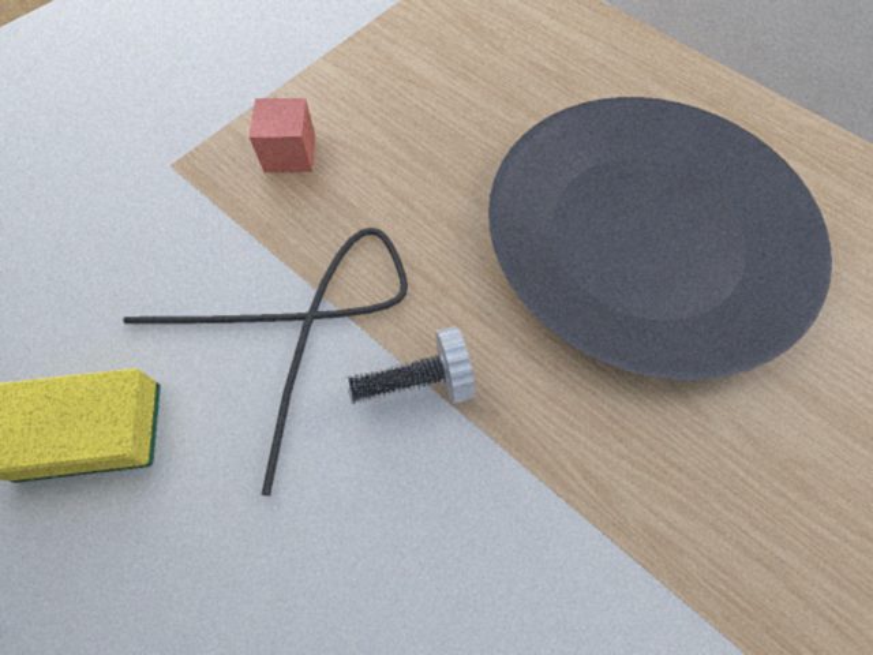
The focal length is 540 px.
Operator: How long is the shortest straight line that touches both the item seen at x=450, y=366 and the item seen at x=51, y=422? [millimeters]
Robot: 127
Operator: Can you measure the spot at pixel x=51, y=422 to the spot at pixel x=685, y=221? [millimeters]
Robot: 456
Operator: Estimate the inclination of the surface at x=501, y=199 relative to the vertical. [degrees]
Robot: 67
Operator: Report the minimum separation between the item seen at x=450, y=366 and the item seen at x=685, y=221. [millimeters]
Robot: 52
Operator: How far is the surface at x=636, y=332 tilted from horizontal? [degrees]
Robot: 19
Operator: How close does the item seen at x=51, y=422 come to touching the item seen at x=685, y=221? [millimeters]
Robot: 245
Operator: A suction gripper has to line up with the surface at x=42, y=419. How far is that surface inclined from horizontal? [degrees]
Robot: 0
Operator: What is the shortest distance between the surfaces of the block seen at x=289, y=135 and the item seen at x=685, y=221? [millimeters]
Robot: 147
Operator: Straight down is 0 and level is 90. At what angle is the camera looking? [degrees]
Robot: 25
